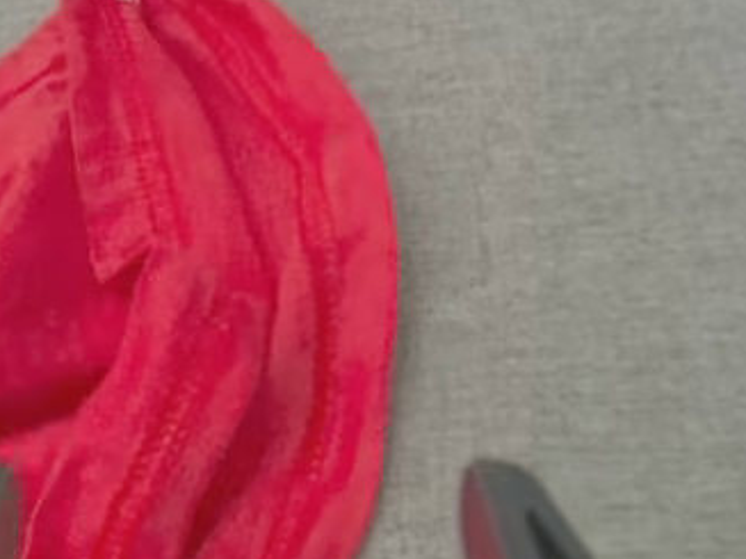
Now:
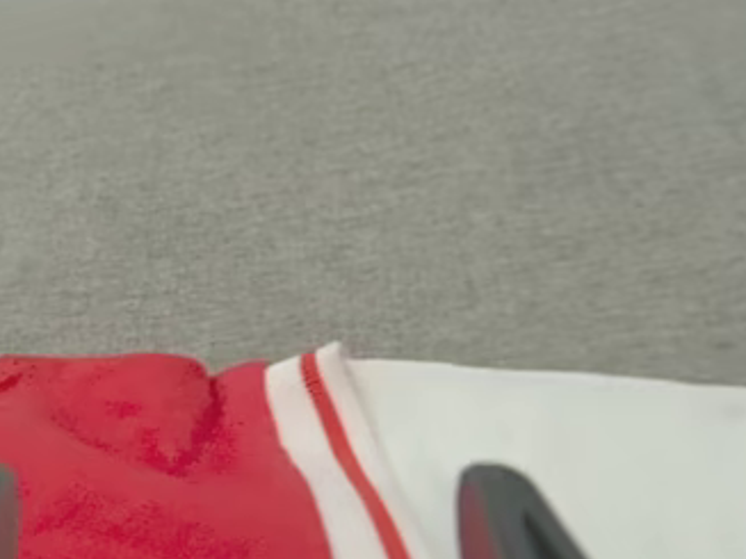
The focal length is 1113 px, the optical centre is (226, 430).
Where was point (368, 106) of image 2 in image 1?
out of view
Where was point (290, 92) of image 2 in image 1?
out of view
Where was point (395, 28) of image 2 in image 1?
out of view
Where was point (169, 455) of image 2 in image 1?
moved
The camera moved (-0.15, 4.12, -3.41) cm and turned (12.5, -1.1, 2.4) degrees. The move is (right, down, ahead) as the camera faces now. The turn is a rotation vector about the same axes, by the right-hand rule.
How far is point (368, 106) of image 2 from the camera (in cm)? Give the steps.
Same point in image 1: out of view, so can't triangulate
Depth by eye: about 29.6 cm
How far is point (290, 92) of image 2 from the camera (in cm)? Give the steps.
Same point in image 1: out of view, so can't triangulate
Depth by eye: about 30.9 cm
